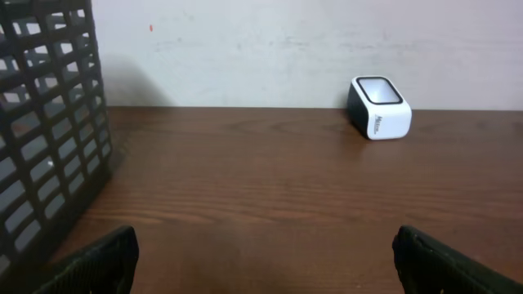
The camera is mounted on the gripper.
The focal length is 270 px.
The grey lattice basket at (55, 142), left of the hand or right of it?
Left
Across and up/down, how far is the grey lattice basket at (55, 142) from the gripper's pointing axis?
20.1 cm to the left, 3.5 cm down
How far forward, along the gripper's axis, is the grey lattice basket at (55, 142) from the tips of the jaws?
~15.9 cm
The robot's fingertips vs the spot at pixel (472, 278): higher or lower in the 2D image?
Higher
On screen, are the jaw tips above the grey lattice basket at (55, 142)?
No
